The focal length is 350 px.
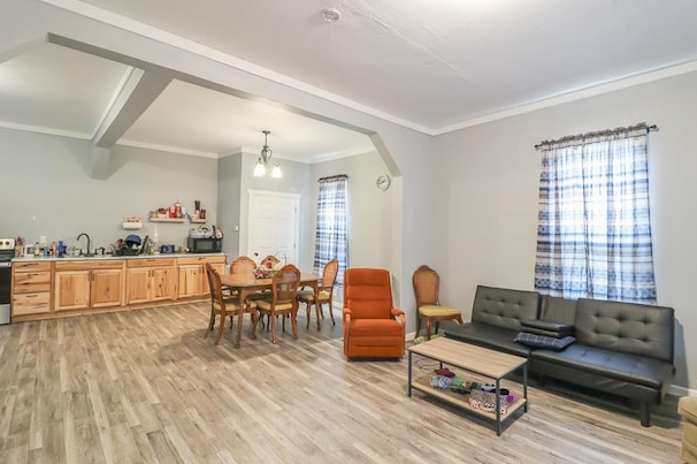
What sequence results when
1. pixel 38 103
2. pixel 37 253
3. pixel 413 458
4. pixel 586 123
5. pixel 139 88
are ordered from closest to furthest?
pixel 413 458, pixel 139 88, pixel 586 123, pixel 38 103, pixel 37 253

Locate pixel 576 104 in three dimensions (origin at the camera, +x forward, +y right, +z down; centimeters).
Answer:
(367, 240, -134)

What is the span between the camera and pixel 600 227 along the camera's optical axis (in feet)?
11.4

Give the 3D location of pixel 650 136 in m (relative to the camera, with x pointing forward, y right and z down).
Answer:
(3.25, 2.80, -0.89)

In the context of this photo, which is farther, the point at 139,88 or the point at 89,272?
the point at 89,272

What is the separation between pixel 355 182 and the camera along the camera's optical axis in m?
6.26

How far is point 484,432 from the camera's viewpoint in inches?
98.8

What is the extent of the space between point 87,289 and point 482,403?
19.1ft

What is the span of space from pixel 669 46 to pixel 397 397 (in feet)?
11.9

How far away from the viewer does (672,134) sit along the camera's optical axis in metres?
3.14

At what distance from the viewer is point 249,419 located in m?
2.61

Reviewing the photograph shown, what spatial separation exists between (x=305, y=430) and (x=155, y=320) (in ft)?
12.4

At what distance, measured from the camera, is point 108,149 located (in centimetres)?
543

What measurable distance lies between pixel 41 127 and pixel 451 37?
631cm

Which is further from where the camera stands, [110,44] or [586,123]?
[586,123]

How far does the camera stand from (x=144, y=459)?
2126mm

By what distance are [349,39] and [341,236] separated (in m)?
4.09

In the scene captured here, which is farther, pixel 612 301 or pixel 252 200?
pixel 252 200

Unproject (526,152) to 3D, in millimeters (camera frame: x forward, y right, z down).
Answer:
(4067, 2073, -927)

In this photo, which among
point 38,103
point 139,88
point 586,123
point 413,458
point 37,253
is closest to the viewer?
point 413,458

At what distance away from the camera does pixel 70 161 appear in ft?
18.9

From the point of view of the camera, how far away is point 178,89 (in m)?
3.70

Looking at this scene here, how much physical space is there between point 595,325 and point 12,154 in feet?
26.5
